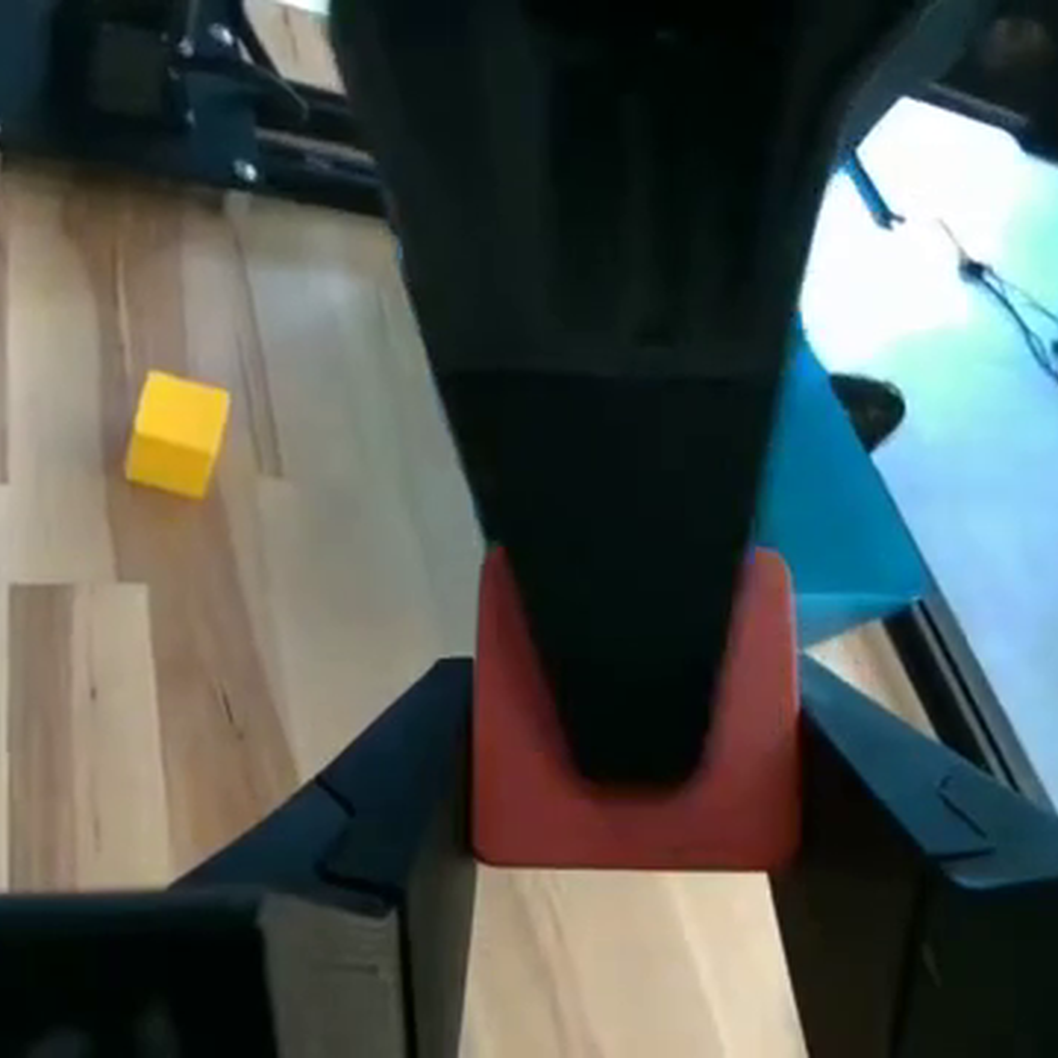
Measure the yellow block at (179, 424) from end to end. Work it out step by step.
Actual size ~ 4.0 cm
Edge pixels: (162, 489), (190, 384)
Size in pixels = sqrt((190 - 162)**2 + (489 - 384)**2) = 109 px
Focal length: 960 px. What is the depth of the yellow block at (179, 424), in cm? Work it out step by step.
Distance from the camera = focal length * actual size / size in pixels = 960 * 4.0 / 109 = 35.2 cm
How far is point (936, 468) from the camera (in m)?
2.27
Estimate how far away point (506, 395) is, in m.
0.07
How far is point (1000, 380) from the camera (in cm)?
268.0
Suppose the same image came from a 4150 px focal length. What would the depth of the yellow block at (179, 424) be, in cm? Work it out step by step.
Distance from the camera = focal length * actual size / size in pixels = 4150 * 4.0 / 109 = 152.3 cm
